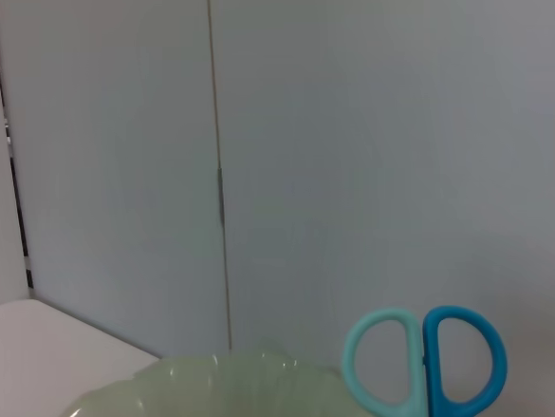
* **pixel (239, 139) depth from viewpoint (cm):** 45
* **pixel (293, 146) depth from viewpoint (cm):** 42
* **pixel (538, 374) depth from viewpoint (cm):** 32
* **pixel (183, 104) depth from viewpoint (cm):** 49
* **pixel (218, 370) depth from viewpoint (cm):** 46
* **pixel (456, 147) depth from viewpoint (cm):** 33
